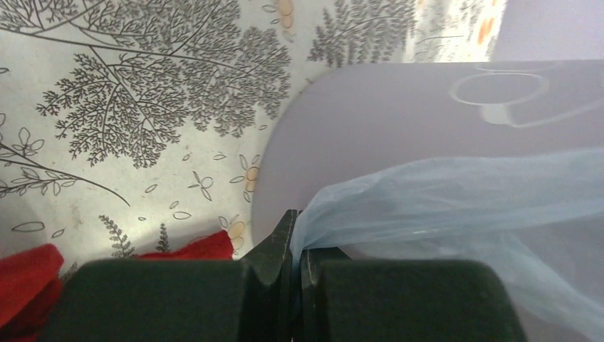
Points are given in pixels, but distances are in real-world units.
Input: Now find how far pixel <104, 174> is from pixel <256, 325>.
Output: 11.1 centimeters
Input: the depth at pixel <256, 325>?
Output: Looks like 4.2 centimeters.
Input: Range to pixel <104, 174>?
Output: The depth is 12.3 centimeters.
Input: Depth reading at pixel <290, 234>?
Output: Pixel <290, 234> sits about 10.7 centimeters away.
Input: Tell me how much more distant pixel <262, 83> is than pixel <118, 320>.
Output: My estimate is 14.1 centimeters.
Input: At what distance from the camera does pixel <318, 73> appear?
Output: It's roughly 20.4 centimeters from the lens.
